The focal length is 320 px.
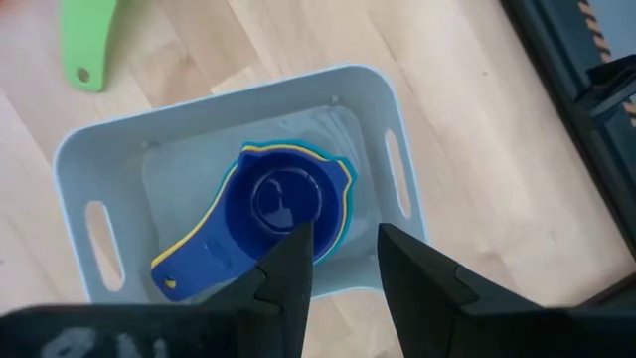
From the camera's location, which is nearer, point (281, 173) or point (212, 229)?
point (212, 229)

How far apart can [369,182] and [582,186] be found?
184 mm

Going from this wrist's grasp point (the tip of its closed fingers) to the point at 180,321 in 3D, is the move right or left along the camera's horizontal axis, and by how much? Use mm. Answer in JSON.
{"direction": "left", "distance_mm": 25}

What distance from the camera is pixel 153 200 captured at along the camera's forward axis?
0.254 metres

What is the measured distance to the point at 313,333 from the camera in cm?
27.0

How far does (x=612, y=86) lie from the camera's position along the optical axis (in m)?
0.241

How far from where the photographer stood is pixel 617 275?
0.904ft

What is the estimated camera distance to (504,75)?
264mm

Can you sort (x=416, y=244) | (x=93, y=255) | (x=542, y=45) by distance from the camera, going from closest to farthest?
(x=416, y=244) < (x=93, y=255) < (x=542, y=45)

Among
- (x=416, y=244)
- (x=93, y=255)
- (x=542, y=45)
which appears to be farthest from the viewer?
(x=542, y=45)

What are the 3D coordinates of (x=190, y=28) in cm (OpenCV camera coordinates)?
(-10.1, -11.9, 25.2)

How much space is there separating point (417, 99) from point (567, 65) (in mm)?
117

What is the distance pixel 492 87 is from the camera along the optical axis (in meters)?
0.264

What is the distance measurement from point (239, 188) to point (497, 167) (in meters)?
0.209

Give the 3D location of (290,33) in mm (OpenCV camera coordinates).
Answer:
(-23, -116, 256)

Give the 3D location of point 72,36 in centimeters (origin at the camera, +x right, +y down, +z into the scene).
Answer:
(-18.3, -10.5, 23.6)

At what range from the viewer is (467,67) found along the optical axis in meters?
0.262

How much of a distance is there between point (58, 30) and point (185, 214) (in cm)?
17.3

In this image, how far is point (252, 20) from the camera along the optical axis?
0.254 metres

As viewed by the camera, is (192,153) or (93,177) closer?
(93,177)

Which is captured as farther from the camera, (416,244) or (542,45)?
(542,45)

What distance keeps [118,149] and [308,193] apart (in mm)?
131

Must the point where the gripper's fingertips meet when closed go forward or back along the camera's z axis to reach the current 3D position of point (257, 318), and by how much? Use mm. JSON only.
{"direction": "back", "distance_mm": 73}

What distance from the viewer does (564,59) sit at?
248 millimetres

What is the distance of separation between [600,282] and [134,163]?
1.300 ft

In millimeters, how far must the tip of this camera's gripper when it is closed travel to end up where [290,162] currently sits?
110

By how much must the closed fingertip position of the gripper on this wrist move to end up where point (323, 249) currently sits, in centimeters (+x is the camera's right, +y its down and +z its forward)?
(-0.8, 2.5, 9.4)
